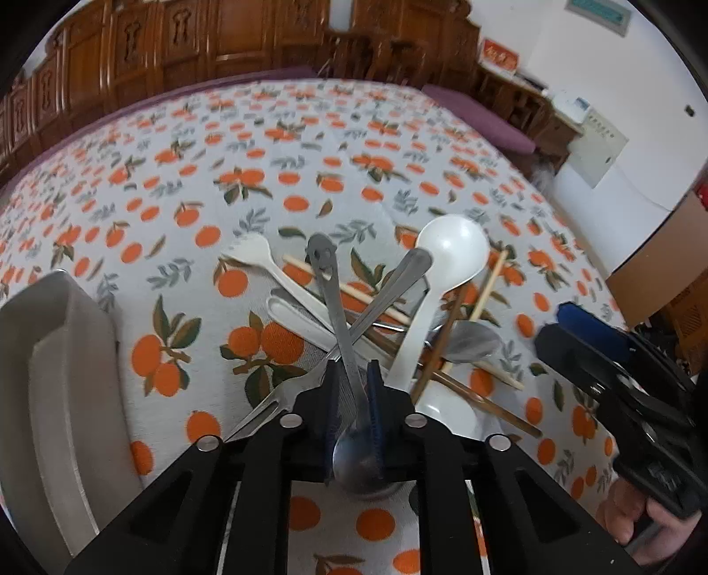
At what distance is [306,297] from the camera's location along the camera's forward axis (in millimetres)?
167

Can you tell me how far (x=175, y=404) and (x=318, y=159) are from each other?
0.253 m

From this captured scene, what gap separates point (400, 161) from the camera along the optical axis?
27.9 cm

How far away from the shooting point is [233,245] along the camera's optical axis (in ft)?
0.592

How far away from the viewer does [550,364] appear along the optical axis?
99mm

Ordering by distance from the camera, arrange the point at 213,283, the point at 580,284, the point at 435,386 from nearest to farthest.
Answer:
1. the point at 435,386
2. the point at 213,283
3. the point at 580,284

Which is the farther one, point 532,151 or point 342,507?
point 532,151

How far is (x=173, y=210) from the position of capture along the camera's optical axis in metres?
0.189

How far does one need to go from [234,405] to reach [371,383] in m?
0.079

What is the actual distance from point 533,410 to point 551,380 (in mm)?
36

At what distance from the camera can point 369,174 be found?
0.252m

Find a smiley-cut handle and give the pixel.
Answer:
(341, 323)

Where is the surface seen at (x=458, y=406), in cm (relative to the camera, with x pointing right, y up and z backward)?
(5.9, -6.0, -13.8)

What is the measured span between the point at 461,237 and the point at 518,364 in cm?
10.5

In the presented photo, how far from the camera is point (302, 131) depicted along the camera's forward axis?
0.930 ft

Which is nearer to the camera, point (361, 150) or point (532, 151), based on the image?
point (361, 150)

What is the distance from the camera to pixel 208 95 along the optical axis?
0.341 meters

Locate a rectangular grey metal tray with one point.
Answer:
[57, 389]

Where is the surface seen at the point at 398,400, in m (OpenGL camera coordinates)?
(0.016, -0.036, -0.093)
